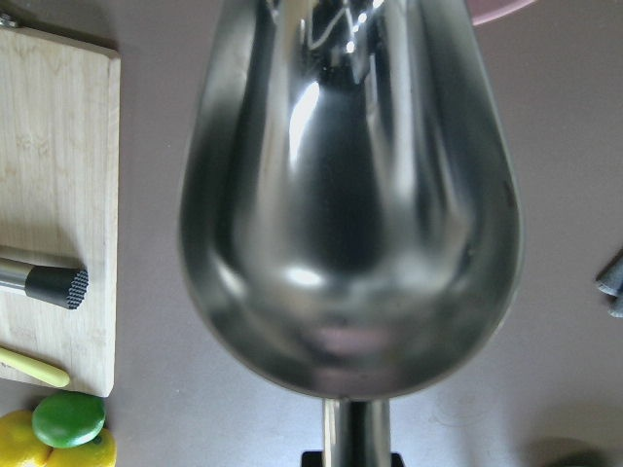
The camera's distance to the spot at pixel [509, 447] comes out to 49 centimeters.
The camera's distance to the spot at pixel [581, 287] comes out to 37 centimeters.
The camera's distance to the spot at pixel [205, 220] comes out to 17 centimeters.
